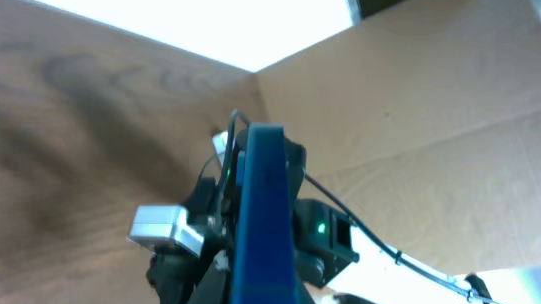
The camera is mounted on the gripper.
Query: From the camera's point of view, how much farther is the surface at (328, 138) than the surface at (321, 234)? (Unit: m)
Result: 0.735
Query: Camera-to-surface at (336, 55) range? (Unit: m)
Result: 1.019
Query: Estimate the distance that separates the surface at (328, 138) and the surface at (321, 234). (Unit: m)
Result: 0.757
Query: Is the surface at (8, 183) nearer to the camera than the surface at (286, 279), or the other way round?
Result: surface at (286, 279)
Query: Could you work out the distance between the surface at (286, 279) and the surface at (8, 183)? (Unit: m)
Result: 0.360
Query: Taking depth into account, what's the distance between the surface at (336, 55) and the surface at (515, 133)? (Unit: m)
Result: 0.524
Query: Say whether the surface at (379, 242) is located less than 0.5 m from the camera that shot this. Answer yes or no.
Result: Yes.
